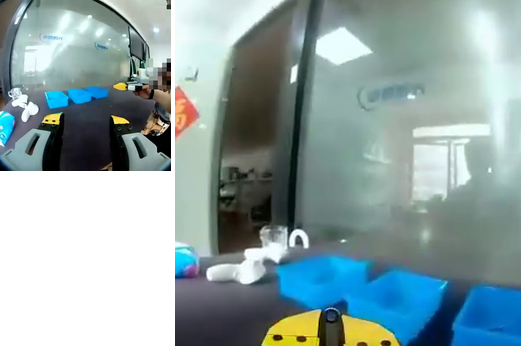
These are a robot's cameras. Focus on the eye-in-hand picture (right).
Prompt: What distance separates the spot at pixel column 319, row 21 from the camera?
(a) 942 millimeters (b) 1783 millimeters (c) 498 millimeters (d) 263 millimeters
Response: a

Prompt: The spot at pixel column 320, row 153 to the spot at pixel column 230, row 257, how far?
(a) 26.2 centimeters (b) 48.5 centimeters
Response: b

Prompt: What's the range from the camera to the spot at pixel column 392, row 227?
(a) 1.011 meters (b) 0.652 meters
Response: b

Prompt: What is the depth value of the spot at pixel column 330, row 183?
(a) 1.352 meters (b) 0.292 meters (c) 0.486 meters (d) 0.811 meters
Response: d

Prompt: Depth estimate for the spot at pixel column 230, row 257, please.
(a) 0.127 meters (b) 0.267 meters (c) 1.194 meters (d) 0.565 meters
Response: d

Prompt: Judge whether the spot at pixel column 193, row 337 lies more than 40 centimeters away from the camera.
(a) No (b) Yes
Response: a

